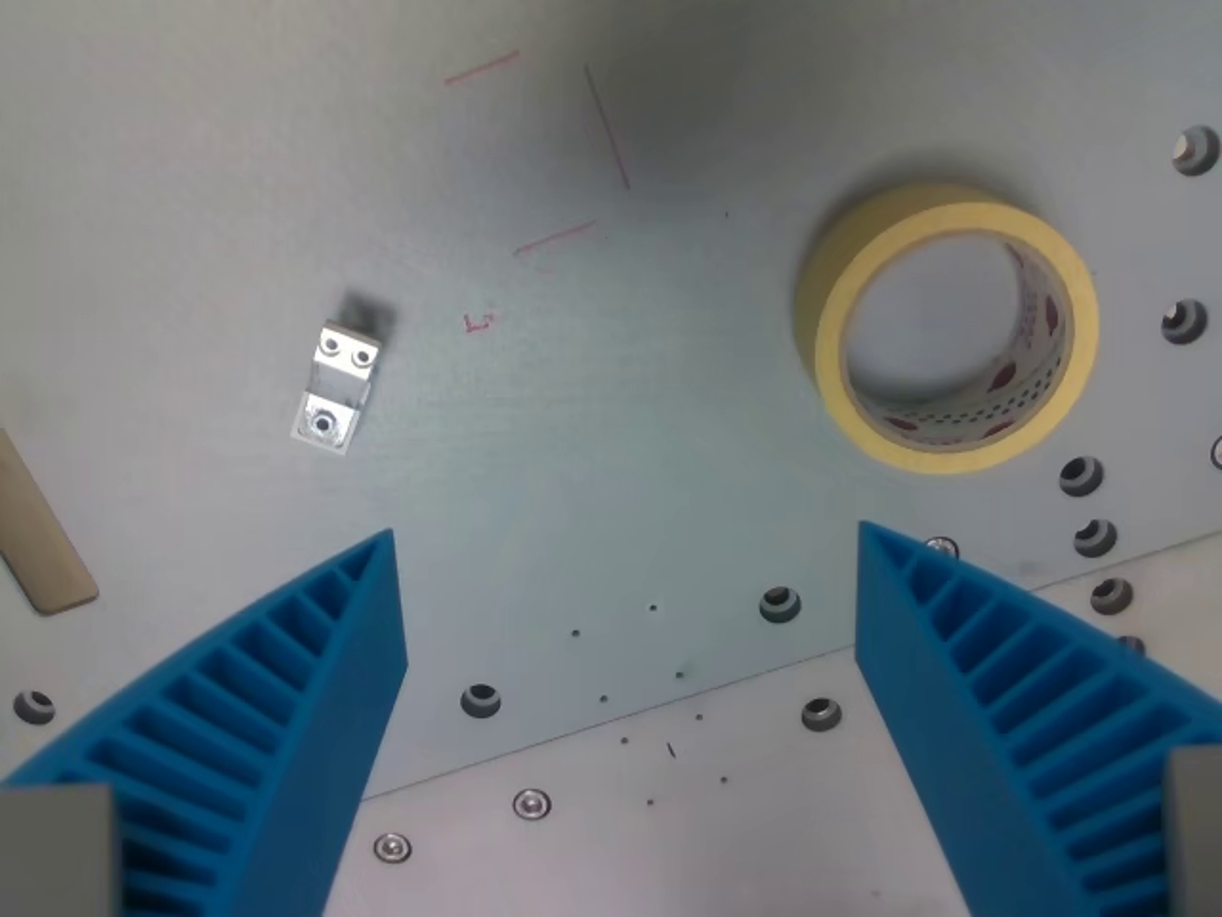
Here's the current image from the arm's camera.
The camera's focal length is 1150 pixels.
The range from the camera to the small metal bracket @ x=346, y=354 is 43 cm.
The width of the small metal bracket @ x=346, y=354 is 2 cm.
